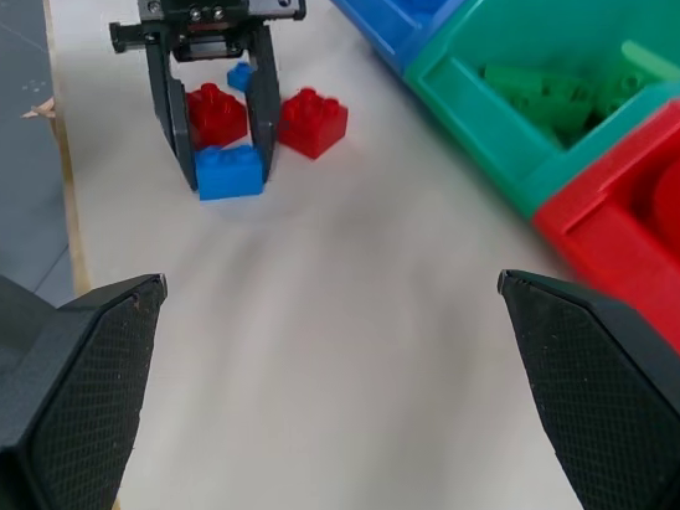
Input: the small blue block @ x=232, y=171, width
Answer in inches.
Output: 1.2 in
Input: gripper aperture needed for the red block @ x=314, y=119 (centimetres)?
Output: 3.7 cm
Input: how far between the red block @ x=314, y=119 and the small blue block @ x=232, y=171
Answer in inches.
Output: 2.1 in
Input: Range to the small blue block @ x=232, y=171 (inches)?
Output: 9.1 in
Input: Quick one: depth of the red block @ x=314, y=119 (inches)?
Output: 9.9 in
